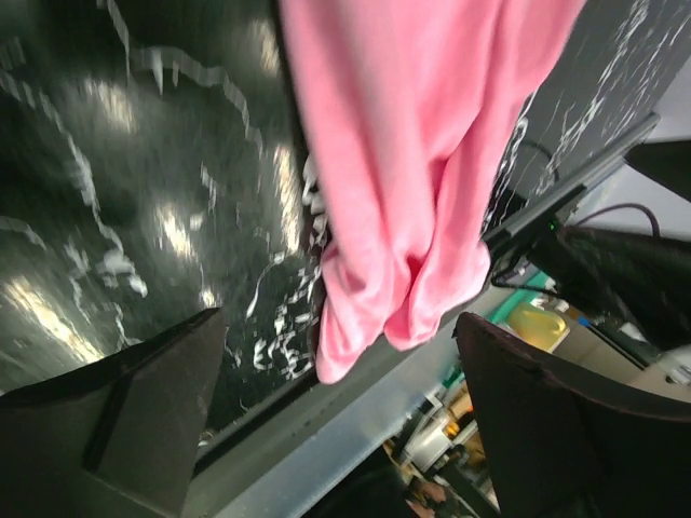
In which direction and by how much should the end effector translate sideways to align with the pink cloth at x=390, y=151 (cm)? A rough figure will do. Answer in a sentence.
Centering the tool tip on the pink cloth at x=390, y=151 calls for a sideways translation of 2cm right.
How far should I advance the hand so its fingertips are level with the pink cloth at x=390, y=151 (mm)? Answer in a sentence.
Measured along the approach axis, the fingertips are short of the pink cloth at x=390, y=151 by 63mm.
